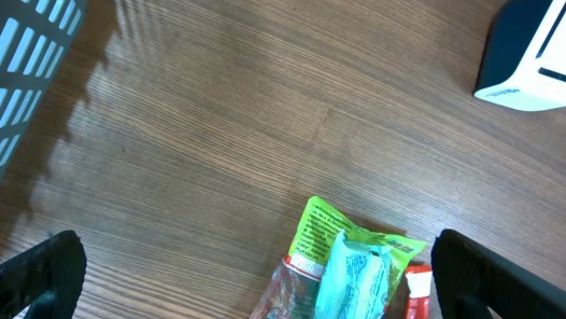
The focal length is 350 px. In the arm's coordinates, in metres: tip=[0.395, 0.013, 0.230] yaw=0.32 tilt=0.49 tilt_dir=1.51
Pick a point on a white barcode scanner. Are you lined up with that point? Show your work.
White barcode scanner: pixel (542, 60)
Spot straight below the gripper: (210, 159)
Offset right in the image ≈ 0.303 m
Offset up in the image ≈ 0.095 m
Image right, in the arm's axes = (cos(yaw), sin(yaw)) = (cos(0.32), sin(0.32)) = (0.949, 0.315)
Image up, in the arm's axes = (-sin(yaw), cos(yaw)) = (-0.315, 0.949)
Move = offset right * image right + offset up * image up = 0.303 * (0.949, 0.315) + 0.095 * (-0.315, 0.949) = (0.258, 0.186) m
New position = tip + move = (0.395, 0.013) + (0.258, 0.186) = (0.653, 0.199) m
Length of the move = sqrt(0.258^2 + 0.186^2) = 0.318 m
Lined up (within 0.02 m)? 0.318 >= 0.02, so no
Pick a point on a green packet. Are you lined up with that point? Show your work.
Green packet: pixel (322, 220)
Spot straight below the gripper: (210, 159)
Offset right in the image ≈ 0.106 m
Offset up in the image ≈ -0.057 m
Image right, in the arm's axes = (cos(yaw), sin(yaw)) = (cos(0.32), sin(0.32)) = (0.949, 0.315)
Image up, in the arm's axes = (-sin(yaw), cos(yaw)) = (-0.315, 0.949)
Move = offset right * image right + offset up * image up = 0.106 * (0.949, 0.315) + (-0.057) * (-0.315, 0.949) = (0.119, -0.021) m
New position = tip + move = (0.395, 0.013) + (0.119, -0.021) = (0.514, -0.008) m
Length of the move = sqrt(0.119^2 + (-0.021)^2) = 0.121 m
Lined up (within 0.02 m)? 0.121 >= 0.02, so no
